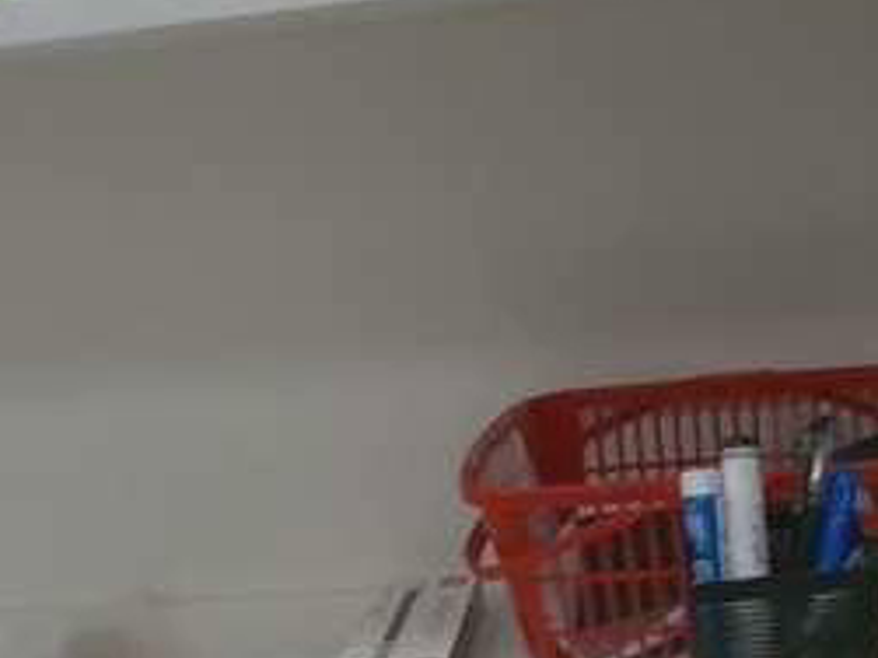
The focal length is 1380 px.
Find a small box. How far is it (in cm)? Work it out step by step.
Position in the image: (414, 638)
Endpoints: (351, 654), (463, 654)
Size in pixels = 463 − 351 = 112 px
Actual size ≈ 5.7 cm
Distance = focal length × actual size / size in pixels = 1380 × 5.7 / 112 = 70.2 cm
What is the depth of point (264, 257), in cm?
78.1
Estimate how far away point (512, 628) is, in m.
0.745
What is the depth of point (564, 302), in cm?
76.7
